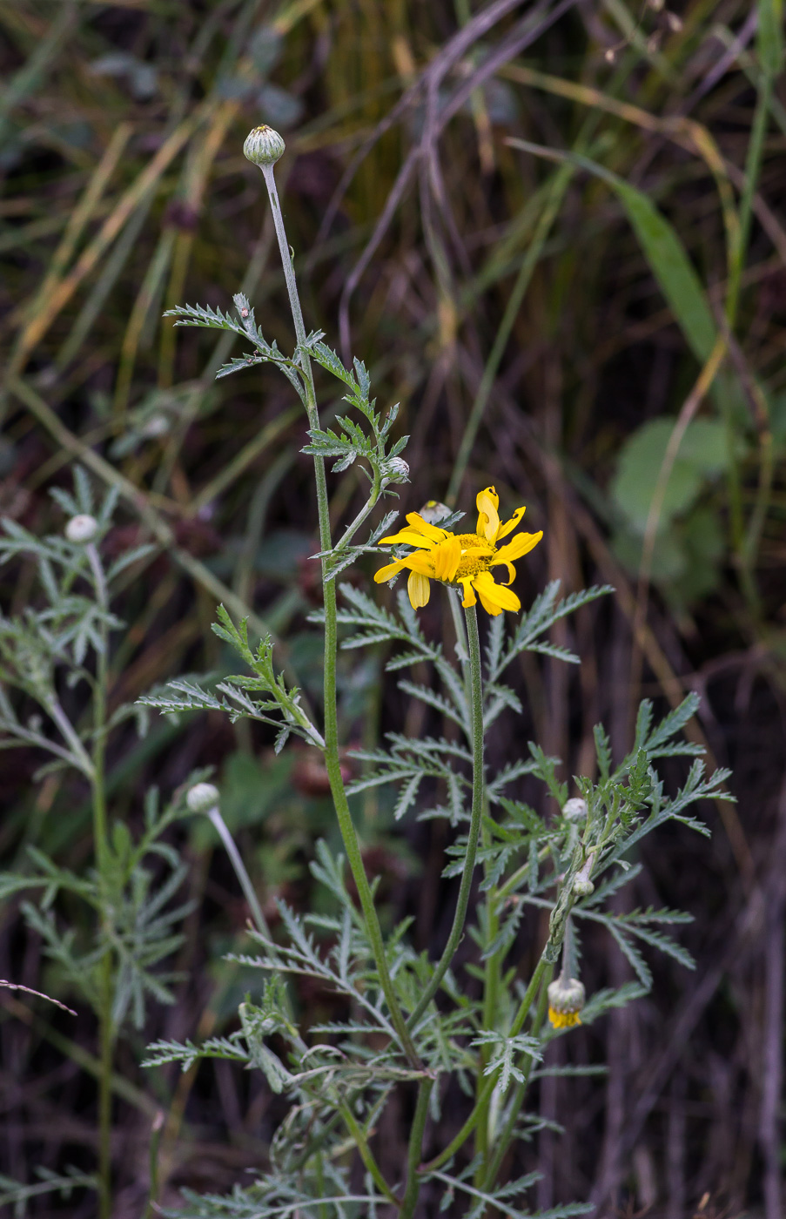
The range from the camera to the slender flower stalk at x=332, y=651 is 28 cm.
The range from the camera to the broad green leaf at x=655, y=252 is 49 cm.
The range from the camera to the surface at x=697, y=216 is 60 cm.
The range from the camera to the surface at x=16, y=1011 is 53 cm.
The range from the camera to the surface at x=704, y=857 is 56 cm.
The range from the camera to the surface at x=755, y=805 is 56 cm.
